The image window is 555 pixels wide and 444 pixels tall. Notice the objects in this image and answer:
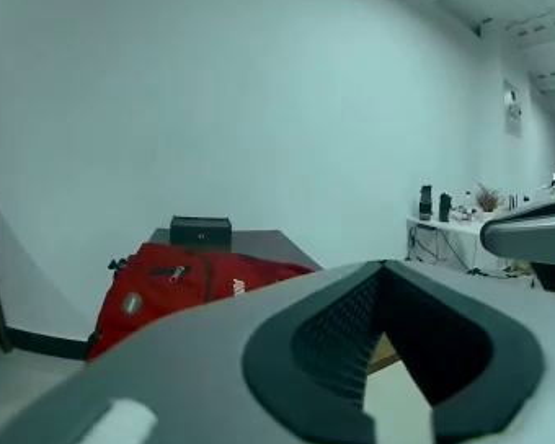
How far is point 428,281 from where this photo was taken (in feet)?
0.281

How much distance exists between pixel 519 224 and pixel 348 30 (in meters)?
1.602

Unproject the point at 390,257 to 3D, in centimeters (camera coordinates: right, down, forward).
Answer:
(76.1, 27.8, 163.7)

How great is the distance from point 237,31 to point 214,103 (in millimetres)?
395

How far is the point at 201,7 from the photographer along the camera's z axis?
0.980 meters

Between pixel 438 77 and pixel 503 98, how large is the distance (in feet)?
2.898

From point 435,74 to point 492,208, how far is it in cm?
117.7

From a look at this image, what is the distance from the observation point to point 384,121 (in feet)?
4.563

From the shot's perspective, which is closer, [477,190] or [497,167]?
[477,190]

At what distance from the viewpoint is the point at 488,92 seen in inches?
61.71

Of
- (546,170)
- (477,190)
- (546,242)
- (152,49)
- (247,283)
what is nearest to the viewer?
(546,242)

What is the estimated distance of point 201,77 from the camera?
3.547 ft

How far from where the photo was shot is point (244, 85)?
1.137 meters

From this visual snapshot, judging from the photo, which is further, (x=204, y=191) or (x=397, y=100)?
(x=397, y=100)

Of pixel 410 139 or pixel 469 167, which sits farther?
pixel 469 167

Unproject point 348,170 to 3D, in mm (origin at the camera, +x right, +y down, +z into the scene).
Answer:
(407, -293, 1395)

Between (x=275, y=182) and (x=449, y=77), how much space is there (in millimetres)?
1743

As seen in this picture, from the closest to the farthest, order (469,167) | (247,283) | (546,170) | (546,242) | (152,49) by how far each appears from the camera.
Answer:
1. (546,242)
2. (247,283)
3. (152,49)
4. (469,167)
5. (546,170)

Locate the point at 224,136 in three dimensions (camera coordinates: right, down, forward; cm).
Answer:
(-26.8, -39.2, 117.9)

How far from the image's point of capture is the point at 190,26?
1000 millimetres

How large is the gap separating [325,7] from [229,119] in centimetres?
91.8

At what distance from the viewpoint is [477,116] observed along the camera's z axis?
5.502ft

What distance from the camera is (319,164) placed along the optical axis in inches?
52.70
